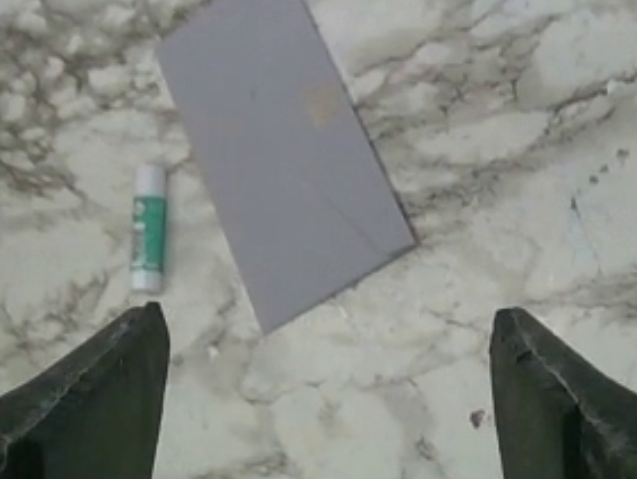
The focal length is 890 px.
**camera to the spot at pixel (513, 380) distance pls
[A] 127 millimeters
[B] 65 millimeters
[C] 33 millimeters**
A

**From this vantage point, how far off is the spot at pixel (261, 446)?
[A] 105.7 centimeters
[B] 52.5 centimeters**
B

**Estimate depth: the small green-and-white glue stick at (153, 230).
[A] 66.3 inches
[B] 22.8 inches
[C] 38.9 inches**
B

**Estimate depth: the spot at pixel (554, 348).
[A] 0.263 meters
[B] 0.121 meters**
B

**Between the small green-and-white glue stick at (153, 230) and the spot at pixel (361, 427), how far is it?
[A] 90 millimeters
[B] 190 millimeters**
B

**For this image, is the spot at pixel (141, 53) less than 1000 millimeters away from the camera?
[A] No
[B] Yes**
B

